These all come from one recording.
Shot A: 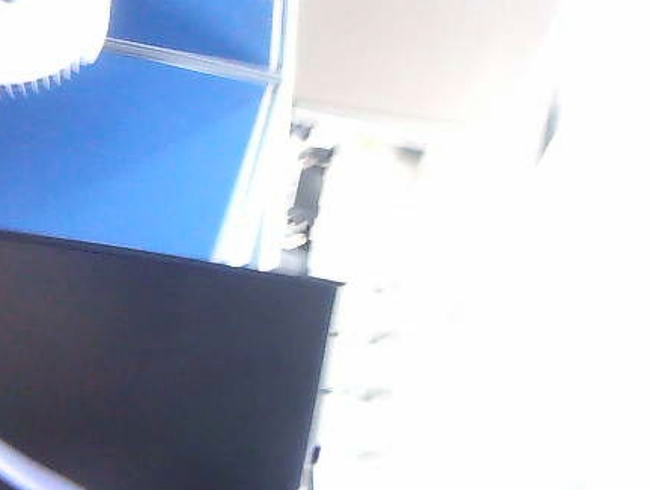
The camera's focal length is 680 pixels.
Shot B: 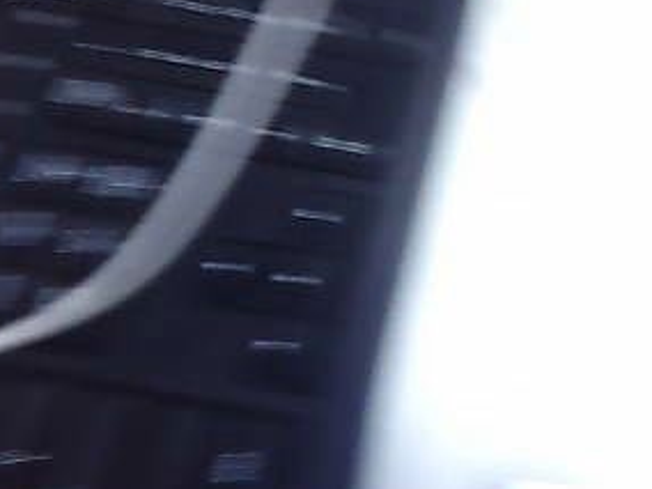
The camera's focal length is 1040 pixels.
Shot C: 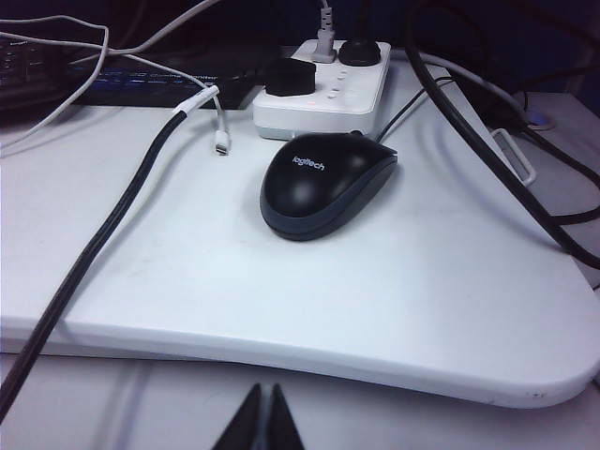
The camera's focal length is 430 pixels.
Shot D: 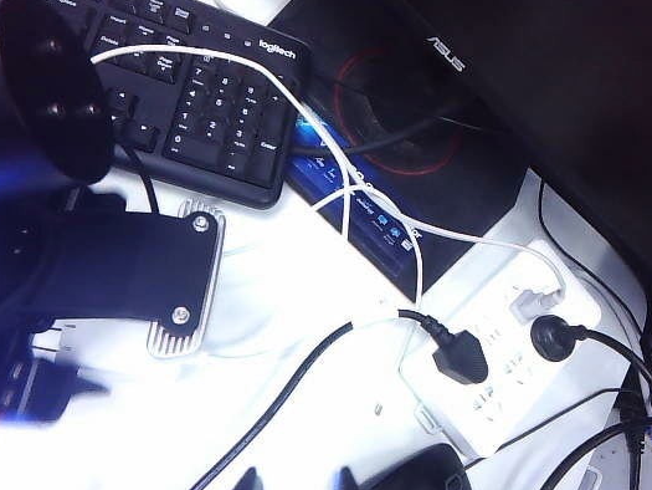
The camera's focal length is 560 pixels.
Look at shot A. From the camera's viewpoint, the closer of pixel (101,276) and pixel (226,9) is pixel (101,276).
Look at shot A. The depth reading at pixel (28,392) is 0.461 m.
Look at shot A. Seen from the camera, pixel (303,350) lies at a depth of 0.446 m.
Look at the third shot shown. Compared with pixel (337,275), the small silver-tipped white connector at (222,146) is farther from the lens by 0.094 m.
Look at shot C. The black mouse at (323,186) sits 0.225 m from the camera.
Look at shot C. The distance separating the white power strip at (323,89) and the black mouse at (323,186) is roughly 0.134 m.
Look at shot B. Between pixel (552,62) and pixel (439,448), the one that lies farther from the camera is pixel (552,62).
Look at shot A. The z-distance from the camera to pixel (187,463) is 0.428 m.
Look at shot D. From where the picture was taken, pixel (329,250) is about 0.438 m away.
